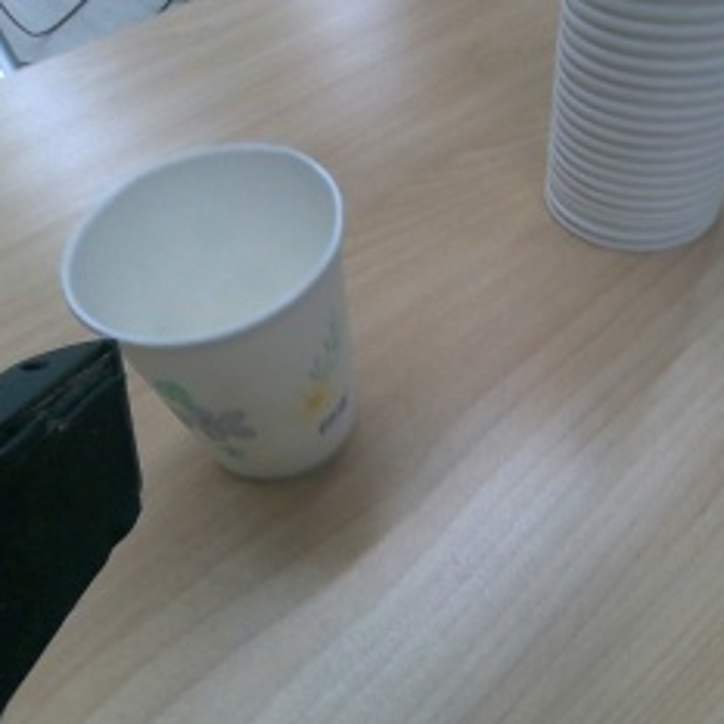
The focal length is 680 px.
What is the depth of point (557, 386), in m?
0.23
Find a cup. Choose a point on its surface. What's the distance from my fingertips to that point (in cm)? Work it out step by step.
Where the fingertips would meet: at (485, 385), depth ~ 11.2 cm
Cup: at (203, 268), depth ~ 21.2 cm
Ahead = object depth - fingertip depth = 21.2 - 11.2 = 10.0 cm
Right of the fingertips ~ -8.0 cm
Down from the fingertips ~ -3.5 cm
Total distance = sqrt(ahead**2 + right**2 + down**2) = sqrt(10.0**2 + (-8.0)**2 + (-3.5)**2) = 13.3 cm
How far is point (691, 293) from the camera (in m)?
0.25
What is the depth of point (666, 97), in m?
0.22
